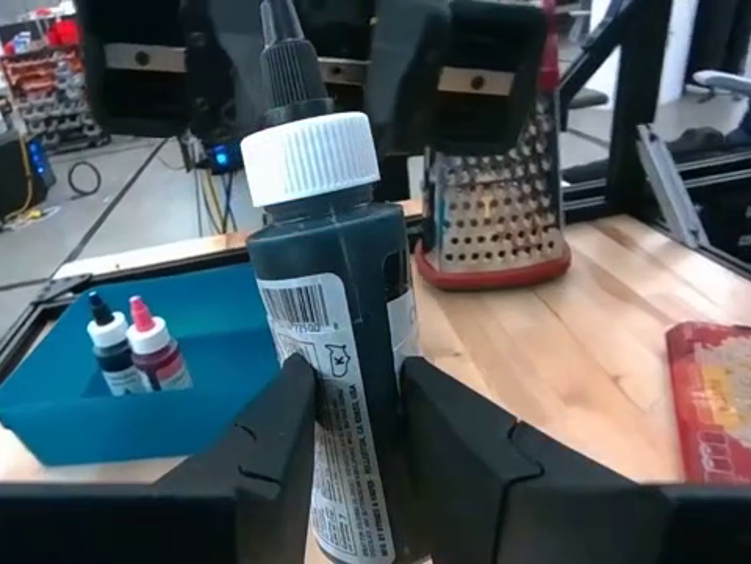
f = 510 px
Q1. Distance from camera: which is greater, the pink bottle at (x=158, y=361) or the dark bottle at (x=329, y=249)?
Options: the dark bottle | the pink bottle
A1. the pink bottle

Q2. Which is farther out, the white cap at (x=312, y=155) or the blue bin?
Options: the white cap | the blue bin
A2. the blue bin

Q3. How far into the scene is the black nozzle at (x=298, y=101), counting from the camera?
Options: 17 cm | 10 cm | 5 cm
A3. 10 cm

